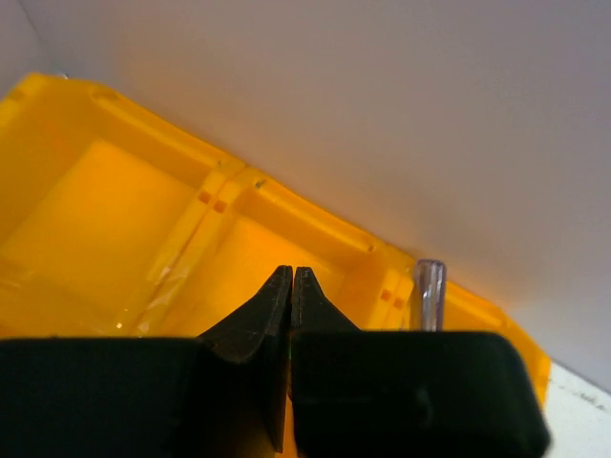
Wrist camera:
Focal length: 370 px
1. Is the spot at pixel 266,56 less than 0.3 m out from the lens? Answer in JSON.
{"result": true}
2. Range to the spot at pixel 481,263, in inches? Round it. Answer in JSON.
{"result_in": 9}
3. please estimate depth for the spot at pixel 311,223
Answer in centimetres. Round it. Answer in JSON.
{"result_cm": 26}
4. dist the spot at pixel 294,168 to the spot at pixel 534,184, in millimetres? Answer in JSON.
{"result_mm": 136}
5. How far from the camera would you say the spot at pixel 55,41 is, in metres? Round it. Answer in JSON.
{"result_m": 0.24}
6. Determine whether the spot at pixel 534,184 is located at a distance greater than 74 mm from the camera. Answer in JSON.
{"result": true}
